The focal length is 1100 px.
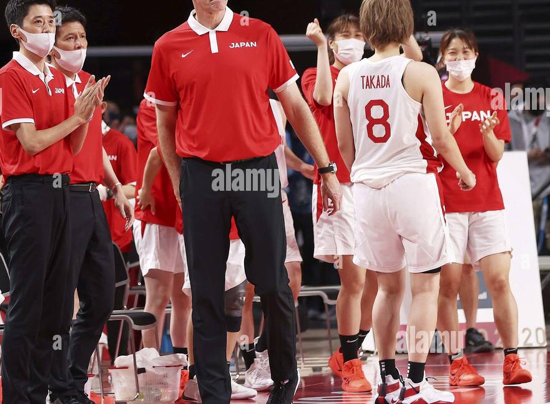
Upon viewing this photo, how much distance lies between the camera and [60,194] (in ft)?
14.8

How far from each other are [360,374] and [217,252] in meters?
1.70

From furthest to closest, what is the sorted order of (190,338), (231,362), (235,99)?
(231,362)
(190,338)
(235,99)

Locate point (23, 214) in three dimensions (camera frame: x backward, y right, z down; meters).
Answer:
(-4.40, -1.01, 0.05)

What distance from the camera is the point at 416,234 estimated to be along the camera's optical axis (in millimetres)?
4685

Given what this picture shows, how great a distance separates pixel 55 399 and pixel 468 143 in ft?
8.32

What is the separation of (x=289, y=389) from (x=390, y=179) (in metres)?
1.00

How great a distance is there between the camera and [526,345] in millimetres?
7518

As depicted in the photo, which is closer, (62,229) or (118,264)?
(62,229)

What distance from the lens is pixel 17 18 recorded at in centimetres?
455

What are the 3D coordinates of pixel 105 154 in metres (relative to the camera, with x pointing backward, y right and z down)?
(-4.98, -0.77, -0.21)

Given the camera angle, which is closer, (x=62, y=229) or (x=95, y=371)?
(x=62, y=229)

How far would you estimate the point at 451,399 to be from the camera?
477 cm

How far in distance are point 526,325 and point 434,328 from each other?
297 centimetres

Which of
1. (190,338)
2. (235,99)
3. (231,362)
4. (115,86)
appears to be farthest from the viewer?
(115,86)

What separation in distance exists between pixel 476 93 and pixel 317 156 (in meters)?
1.88

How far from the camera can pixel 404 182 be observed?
469 cm

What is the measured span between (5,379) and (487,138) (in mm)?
2738

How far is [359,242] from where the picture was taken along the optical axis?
487 centimetres

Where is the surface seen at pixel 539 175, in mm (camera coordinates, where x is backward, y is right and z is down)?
(-9898, 2362, -237)

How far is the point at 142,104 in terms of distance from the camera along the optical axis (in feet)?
19.2

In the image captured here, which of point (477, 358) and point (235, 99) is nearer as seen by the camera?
point (235, 99)

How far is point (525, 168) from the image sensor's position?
26.4 ft
